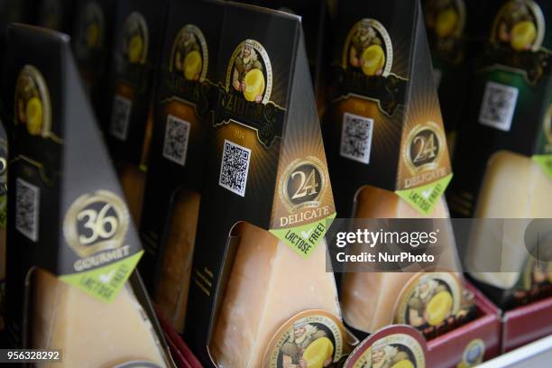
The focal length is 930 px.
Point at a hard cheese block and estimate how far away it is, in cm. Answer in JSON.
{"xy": [384, 286], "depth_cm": 58.3}
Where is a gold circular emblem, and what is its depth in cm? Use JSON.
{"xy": [96, 223], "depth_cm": 46.7}
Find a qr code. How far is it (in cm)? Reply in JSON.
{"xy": [27, 208], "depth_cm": 48.4}
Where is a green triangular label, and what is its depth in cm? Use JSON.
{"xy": [104, 279], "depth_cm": 47.7}
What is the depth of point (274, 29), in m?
0.492
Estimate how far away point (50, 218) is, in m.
0.465
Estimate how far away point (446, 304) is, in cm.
60.5
